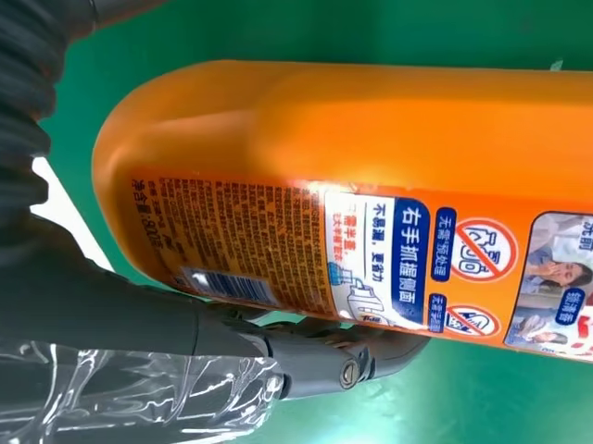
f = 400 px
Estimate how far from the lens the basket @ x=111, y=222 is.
Basket not found
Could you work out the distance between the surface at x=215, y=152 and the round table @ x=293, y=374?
Not in this picture
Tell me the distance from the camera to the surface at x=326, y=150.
9.7 centimetres
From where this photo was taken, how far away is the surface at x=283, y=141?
10.0 centimetres
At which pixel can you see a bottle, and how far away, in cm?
x=422, y=157, 8.9 centimetres
